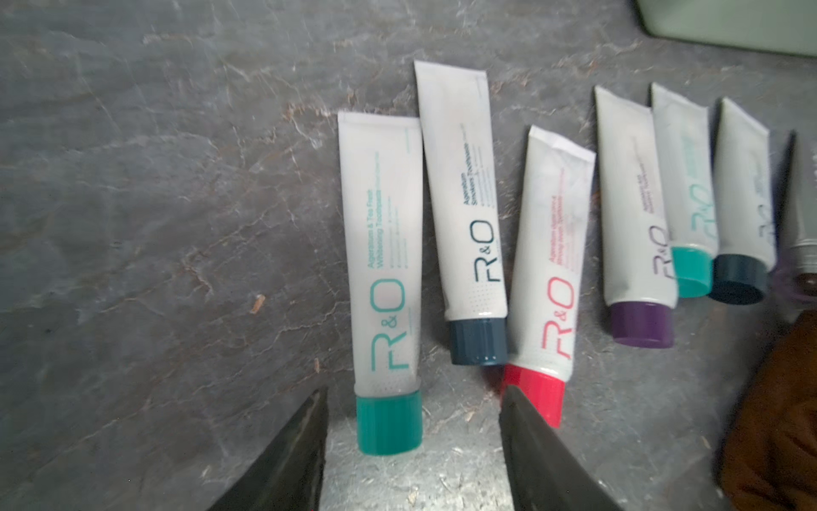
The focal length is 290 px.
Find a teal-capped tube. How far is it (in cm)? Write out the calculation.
Pixel: (384, 265)
Edges: (379, 115), (397, 454)
Apparent size = sqrt((397 - 379)**2 + (454 - 115)**2) = 339 px
Physical size ~ 15.9 cm
Depth = focal length * physical size / apparent size = 290 * 15.9 / 339 = 13.6 cm
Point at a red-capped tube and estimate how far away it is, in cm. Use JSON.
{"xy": [548, 274], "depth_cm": 14.6}
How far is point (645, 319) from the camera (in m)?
0.150
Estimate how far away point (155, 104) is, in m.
0.146
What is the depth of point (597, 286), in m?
0.179
